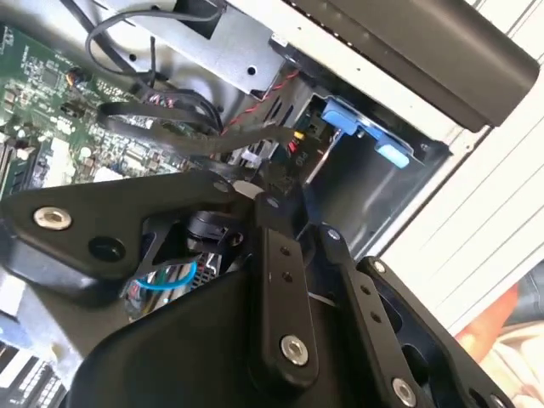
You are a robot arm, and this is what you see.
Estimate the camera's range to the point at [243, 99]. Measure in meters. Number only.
0.292
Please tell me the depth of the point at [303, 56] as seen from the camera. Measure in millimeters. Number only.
150
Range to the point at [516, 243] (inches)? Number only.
15.0
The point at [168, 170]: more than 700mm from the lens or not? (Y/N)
N.
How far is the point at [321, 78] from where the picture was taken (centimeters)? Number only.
15.2
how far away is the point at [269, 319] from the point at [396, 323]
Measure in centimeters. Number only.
5.4
